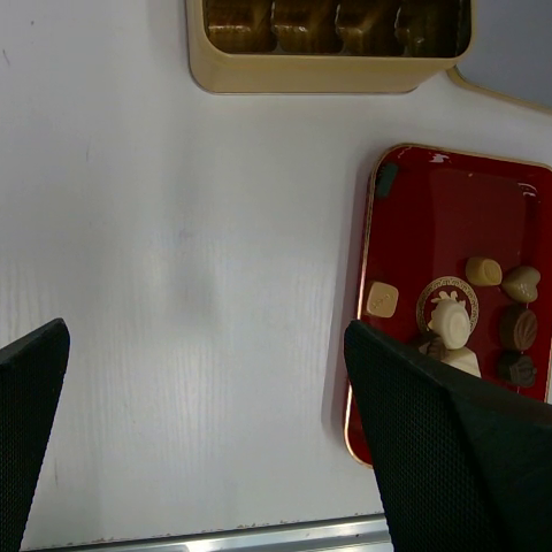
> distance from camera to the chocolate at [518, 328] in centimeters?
34.6
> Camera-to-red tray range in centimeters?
35.0
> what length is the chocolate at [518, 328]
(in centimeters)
3.5
